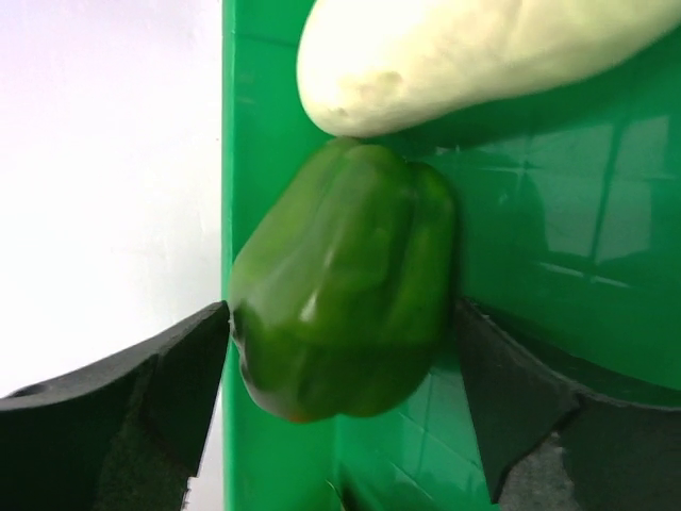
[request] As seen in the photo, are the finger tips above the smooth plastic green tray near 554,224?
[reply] No.
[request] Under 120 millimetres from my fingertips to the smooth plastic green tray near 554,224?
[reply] Yes.
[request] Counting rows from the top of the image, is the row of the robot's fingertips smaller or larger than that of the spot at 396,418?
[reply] Smaller.
